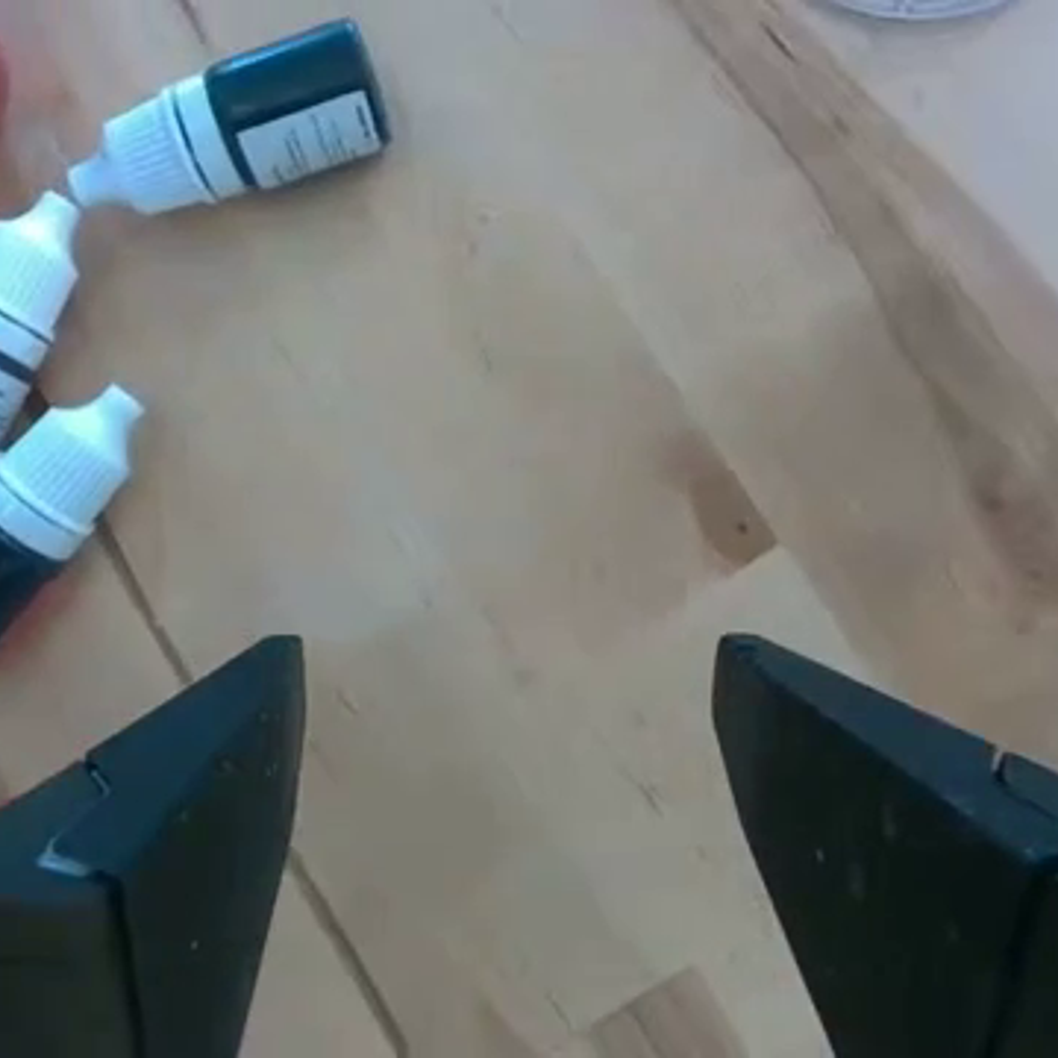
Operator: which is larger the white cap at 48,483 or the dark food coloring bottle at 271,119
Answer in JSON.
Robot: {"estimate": "dark food coloring bottle"}
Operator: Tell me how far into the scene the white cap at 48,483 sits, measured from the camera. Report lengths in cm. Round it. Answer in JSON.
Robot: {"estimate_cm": 14}
